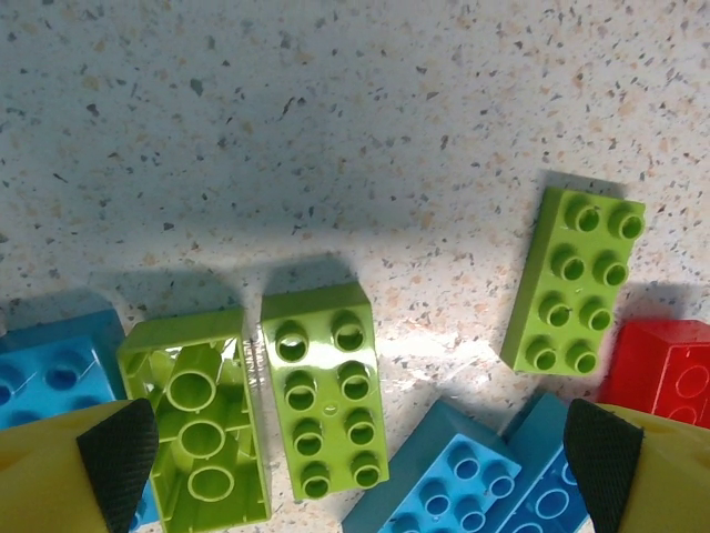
In the wrist camera image, which vertical direction is the light green lego at (575, 272) from the blue brick at (58, 365)? Reply with down or up.
Up.
If the robot picked up the blue brick at (58, 365), would it need to carry it left or right to reach the light green brick at (181, 363)?
Right.
i'm wondering: would 80 millimetres forward leave the fingertips short of the light green lego at (575, 272)? Answer yes or no.
No.
Which way should someone move the light green lego at (575, 272) so it appears centred left-to-right in the photo, with the camera unchanged?
Left.
To get the light green brick at (181, 363) onto the light green lego at (575, 272), is the required image direction down or up?
Up.
gripper goes 11 millimetres forward, fingertips short of the light green brick at (181, 363)? Answer yes or no.
Yes.
